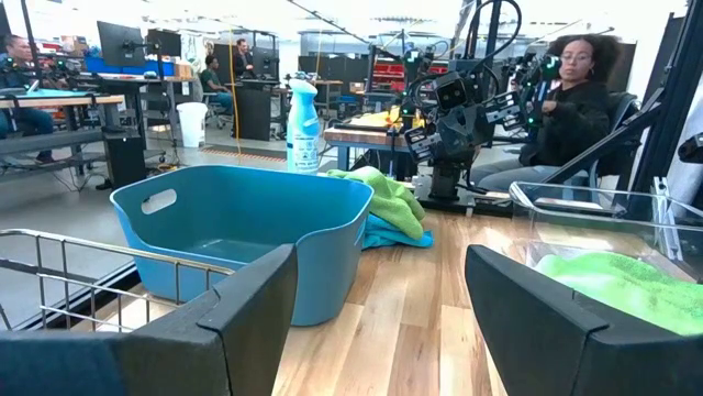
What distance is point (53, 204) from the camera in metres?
3.05

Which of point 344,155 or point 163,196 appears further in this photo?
point 344,155

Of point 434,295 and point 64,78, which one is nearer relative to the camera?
point 434,295

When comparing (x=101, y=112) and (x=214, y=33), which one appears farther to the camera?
(x=214, y=33)

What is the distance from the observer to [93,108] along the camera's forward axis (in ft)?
11.32

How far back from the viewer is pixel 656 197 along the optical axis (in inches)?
23.26

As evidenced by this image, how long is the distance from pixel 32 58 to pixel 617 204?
15.033 feet

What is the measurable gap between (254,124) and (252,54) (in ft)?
3.47

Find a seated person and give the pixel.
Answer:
(569, 105)

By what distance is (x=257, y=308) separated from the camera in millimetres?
72

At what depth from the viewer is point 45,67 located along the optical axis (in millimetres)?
3382

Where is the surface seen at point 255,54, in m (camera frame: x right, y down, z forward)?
(-1.478, -2.201, 5.323)

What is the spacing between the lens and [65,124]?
11.006 feet

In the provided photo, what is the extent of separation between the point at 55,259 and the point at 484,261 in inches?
113.49

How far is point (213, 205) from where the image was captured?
0.53 metres

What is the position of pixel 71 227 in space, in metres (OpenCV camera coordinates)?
(-2.134, 0.197, 2.665)

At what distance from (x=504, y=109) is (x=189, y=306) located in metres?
0.56

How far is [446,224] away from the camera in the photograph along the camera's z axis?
675mm
